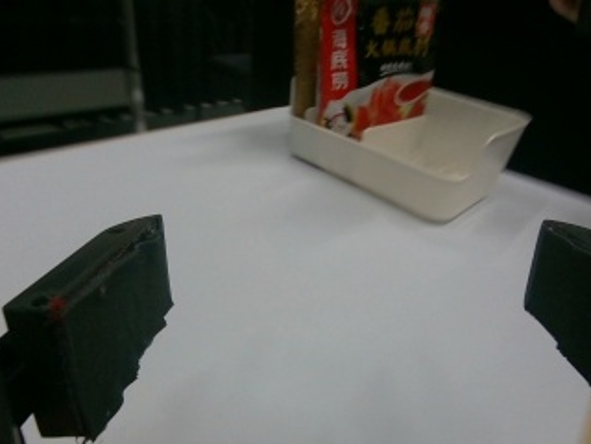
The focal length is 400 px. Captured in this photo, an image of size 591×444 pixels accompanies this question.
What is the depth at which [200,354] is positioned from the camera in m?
0.231

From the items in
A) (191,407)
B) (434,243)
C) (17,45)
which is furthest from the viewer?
(17,45)

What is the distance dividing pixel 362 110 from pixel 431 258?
7.38 inches

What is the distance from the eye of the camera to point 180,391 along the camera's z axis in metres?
0.210

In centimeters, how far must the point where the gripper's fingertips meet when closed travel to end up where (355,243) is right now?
23.4

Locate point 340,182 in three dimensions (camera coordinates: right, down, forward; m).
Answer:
(0.050, -0.044, 0.442)

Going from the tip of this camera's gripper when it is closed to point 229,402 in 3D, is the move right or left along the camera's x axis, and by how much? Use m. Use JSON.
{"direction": "left", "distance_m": 0.047}

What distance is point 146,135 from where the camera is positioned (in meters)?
0.498

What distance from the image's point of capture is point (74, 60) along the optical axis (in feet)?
5.625

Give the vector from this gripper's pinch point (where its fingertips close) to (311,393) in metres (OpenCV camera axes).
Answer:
(-0.005, 0.085, 0.103)

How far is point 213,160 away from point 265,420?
0.319 m

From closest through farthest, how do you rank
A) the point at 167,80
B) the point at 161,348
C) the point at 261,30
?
1. the point at 161,348
2. the point at 261,30
3. the point at 167,80

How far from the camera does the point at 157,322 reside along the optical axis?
0.293 feet

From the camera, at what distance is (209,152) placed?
0.475m

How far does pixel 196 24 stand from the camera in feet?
7.383

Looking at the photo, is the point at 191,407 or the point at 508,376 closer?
the point at 191,407

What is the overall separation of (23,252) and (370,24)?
36.2 cm

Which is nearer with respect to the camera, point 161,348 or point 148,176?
point 161,348

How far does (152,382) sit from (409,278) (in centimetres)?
19.4

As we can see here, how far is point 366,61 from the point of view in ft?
1.361

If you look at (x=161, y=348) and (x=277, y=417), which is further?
(x=161, y=348)

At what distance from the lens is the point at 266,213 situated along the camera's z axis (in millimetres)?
371

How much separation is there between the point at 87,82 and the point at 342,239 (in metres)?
1.682

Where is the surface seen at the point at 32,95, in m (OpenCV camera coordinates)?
(-0.991, -0.478, 1.543)

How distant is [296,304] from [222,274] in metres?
0.059

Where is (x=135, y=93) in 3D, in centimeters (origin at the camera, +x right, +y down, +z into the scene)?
(-68.9, -55.6, 175.8)

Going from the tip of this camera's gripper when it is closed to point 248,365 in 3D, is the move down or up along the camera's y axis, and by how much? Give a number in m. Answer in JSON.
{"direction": "down", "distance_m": 0.073}
